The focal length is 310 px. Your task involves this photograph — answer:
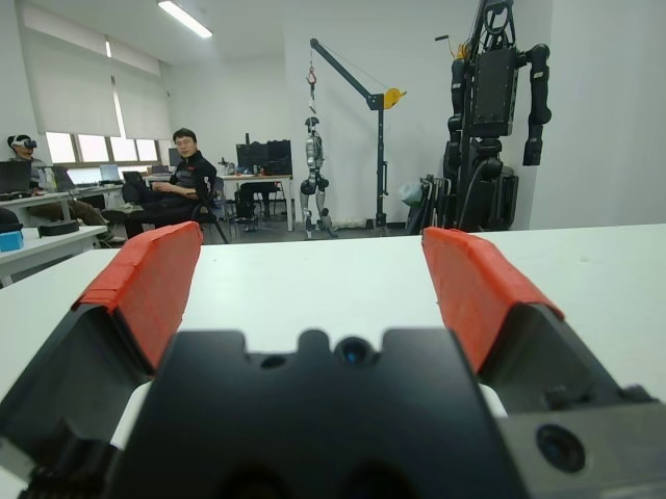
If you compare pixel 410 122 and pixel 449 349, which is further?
pixel 410 122

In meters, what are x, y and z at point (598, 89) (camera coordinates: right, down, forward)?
(1.838, -1.106, 1.950)

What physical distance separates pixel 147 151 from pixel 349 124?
3424 mm

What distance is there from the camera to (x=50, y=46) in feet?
11.278

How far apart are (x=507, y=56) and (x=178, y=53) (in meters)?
4.885

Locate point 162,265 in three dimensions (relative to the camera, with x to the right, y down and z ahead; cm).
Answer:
(-4.9, 0.1, 10.3)

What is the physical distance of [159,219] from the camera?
257.7 cm

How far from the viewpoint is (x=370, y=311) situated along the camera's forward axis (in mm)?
362

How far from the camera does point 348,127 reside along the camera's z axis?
3.164 metres

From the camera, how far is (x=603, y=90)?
1944mm

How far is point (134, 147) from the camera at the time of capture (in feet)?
15.269

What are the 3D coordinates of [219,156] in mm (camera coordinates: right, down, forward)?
(-1499, -1682, 4992)

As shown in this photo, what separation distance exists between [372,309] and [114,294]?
31.3 centimetres

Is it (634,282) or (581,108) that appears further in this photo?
(581,108)

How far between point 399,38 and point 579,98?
1.758m

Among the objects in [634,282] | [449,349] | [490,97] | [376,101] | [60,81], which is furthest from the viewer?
[60,81]

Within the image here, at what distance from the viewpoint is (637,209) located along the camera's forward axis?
81.18 inches

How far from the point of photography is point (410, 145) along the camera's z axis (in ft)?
10.416

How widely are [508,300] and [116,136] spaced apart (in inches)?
213.73

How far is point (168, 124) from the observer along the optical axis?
5204mm

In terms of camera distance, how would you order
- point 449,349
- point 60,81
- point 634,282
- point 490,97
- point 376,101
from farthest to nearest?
point 60,81 → point 376,101 → point 490,97 → point 634,282 → point 449,349

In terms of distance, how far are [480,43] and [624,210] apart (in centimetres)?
156.9

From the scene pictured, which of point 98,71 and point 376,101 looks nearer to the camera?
point 376,101
